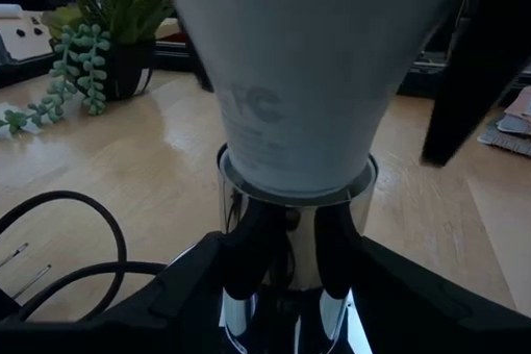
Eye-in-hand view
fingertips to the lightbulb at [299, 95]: 6.0 centimetres
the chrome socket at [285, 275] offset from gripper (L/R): 0.2 centimetres to the left
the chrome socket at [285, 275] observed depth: 8.8 centimetres
